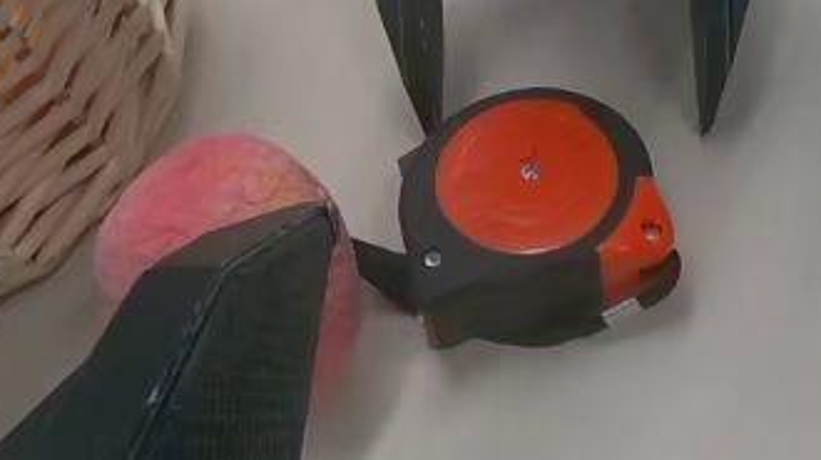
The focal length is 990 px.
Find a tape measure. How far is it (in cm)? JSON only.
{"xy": [536, 220], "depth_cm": 23.3}
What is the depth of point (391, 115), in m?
0.292
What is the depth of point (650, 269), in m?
0.234
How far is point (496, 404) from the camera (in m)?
0.237
